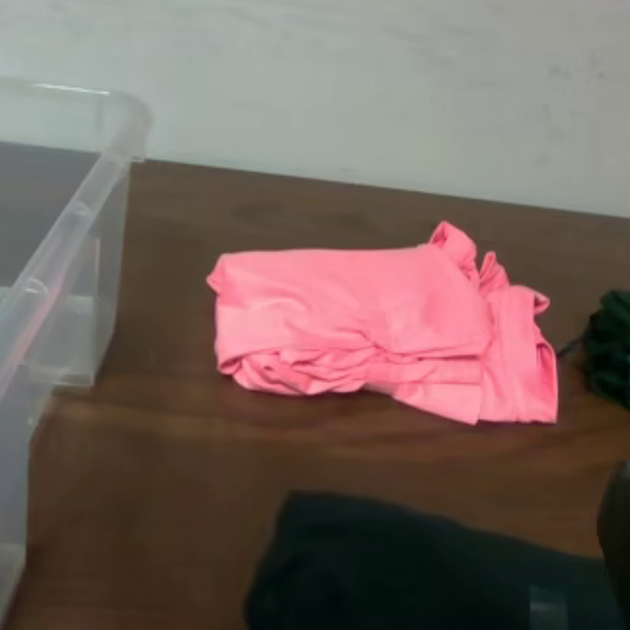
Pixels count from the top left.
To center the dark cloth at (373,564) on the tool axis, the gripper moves 3.3 cm right and 13.4 cm down.
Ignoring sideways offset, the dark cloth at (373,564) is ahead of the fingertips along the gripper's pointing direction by 10.6 cm.
